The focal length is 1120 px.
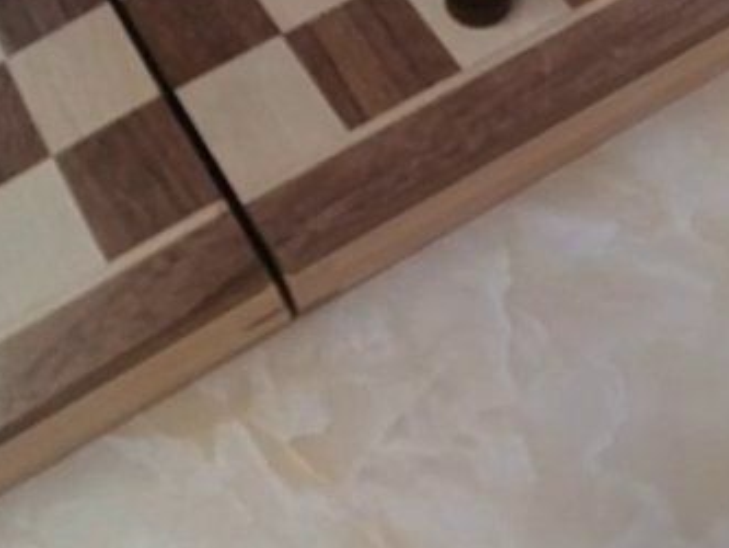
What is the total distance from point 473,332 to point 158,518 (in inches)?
3.14

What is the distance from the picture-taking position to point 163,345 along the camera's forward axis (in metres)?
0.227

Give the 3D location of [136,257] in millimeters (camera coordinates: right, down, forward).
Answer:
(-48, -3, 233)

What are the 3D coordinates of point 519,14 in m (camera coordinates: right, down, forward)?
(0.035, -0.059, 0.248)

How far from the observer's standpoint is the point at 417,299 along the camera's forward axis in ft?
0.824

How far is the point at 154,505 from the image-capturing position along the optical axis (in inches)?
9.40

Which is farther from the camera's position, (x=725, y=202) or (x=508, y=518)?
(x=725, y=202)

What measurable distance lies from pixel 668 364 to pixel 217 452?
100mm

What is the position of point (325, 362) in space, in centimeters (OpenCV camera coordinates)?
(-0.9, 2.0, 24.8)

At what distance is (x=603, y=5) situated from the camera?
24.8 centimetres

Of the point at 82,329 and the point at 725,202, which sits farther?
the point at 725,202

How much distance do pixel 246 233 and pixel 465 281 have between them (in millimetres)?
51

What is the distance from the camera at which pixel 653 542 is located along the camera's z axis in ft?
0.741

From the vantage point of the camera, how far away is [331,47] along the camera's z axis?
24.9cm

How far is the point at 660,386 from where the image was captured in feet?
0.782

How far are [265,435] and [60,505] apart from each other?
48 millimetres

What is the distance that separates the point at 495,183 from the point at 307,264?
0.156 feet

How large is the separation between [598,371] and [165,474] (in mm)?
97

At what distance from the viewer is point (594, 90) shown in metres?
0.240

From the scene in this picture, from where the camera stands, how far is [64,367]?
0.225 m
